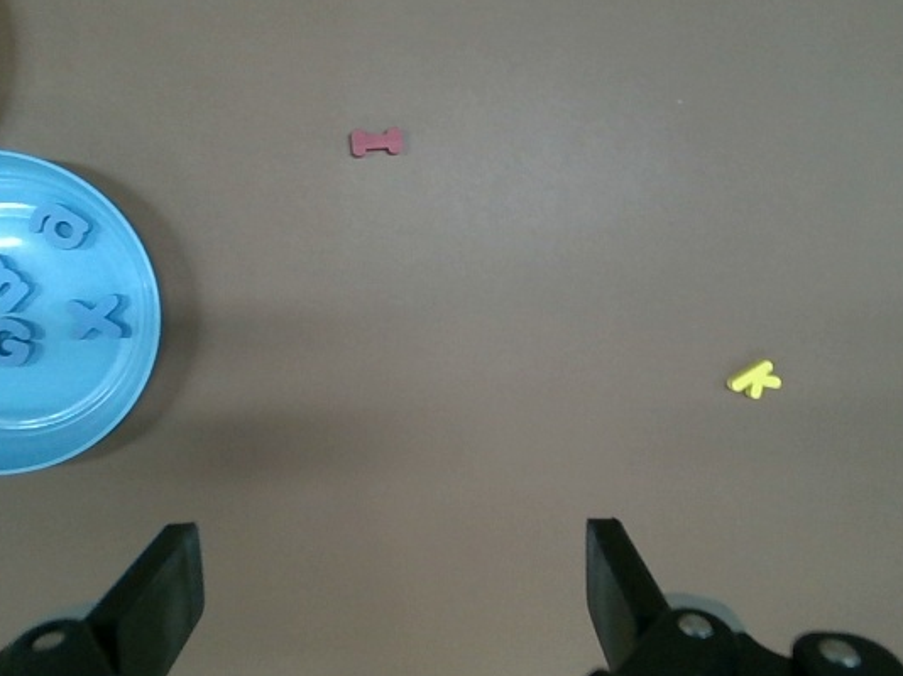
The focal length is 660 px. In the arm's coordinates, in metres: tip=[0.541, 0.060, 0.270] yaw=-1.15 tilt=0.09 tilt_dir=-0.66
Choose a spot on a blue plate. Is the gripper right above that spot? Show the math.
Blue plate: pixel (26, 298)
Where the gripper would land: (383, 351)
Gap right in the picture ≈ -0.224 m
Gap up in the picture ≈ 0.042 m
Picture right, in the arm's axes = (cos(yaw), sin(yaw)) = (cos(-1.15), sin(-1.15)) = (0.408, -0.913)
Picture up, in the arm's axes = (-sin(yaw), cos(yaw)) = (0.913, 0.408)
Move = gap right × picture right + gap up × picture up = -0.224 × (0.408, -0.913) + 0.042 × (0.913, 0.408) = (-0.053, 0.222) m
Target = tip + move = (0.541, 0.060) + (-0.053, 0.222) = (0.488, 0.282) m
Distance to move = √((-0.053)² + 0.222²) = 0.228 m
Lined up (within 0.02 m)? 0.228 ≥ 0.02, so no
